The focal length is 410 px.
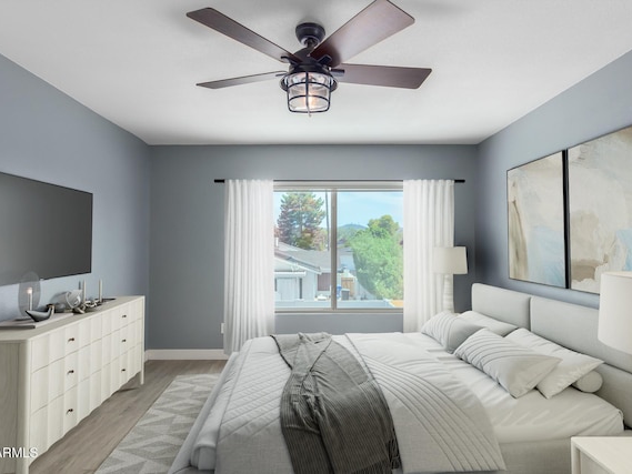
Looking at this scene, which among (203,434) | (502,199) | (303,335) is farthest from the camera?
(502,199)

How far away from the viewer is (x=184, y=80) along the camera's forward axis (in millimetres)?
3016

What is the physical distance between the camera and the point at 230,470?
191 centimetres

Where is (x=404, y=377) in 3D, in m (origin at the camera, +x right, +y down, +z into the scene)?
(0.53, 0.85, 2.47)

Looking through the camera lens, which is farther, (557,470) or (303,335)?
(303,335)

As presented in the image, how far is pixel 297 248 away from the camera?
514 cm

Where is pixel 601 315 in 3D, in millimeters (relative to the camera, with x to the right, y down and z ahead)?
(1057, 292, 1526)

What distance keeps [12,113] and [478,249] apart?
184 inches

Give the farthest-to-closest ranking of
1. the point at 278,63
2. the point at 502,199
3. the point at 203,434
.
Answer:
the point at 502,199
the point at 278,63
the point at 203,434

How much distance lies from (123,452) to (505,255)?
12.4 ft

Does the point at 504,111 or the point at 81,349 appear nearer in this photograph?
the point at 81,349

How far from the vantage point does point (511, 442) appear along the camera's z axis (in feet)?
7.21

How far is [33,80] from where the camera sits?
2955 mm

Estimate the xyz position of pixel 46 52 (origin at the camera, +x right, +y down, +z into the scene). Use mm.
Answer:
(-1712, -1170, 2601)

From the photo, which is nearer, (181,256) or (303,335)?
(303,335)

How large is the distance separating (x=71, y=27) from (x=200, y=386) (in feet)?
10.3

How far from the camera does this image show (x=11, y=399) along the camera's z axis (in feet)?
7.54

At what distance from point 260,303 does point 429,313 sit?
6.60 feet

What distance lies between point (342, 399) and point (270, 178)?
3.26m

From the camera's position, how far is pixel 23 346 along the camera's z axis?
230 cm

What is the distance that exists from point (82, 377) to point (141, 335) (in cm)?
107

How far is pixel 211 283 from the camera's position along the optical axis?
499 centimetres

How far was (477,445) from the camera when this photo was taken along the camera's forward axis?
6.94 feet
